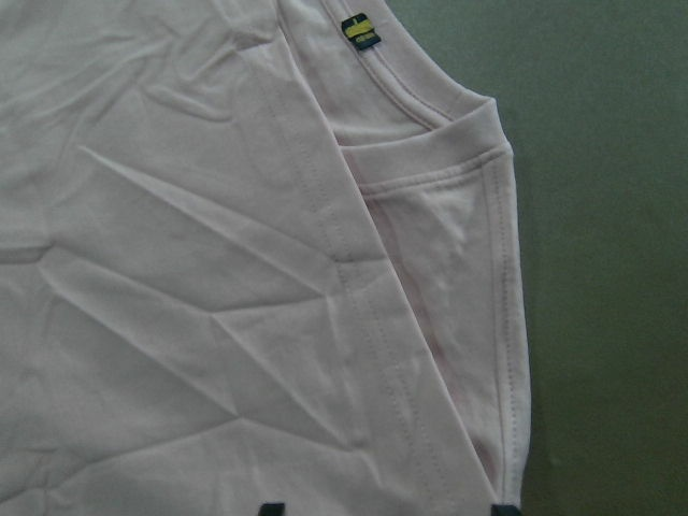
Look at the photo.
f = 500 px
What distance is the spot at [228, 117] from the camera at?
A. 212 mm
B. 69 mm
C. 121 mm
A.
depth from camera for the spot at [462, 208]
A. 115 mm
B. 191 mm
B.
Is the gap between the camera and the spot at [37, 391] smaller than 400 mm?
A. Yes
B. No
A.
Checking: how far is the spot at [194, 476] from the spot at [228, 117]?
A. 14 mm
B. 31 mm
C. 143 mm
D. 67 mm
C.
